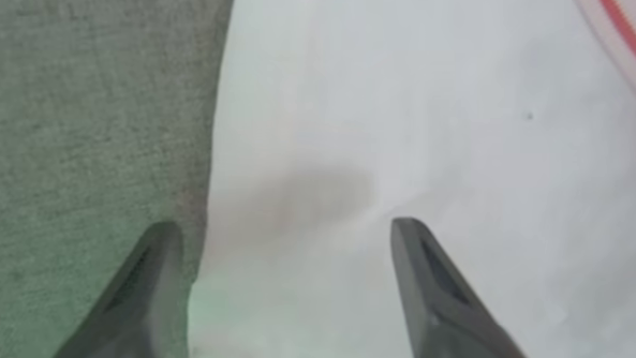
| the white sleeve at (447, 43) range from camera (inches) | 5 |
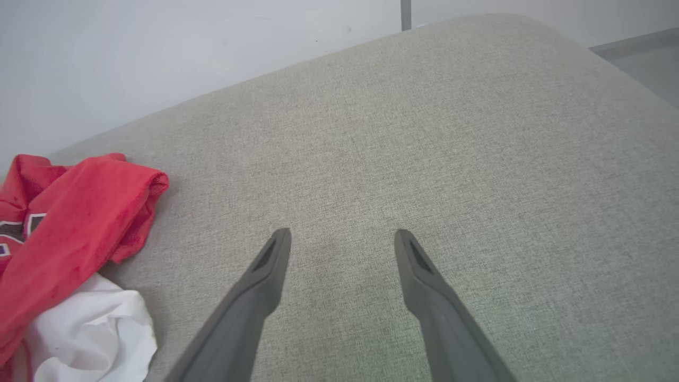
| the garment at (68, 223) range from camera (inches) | 7 |
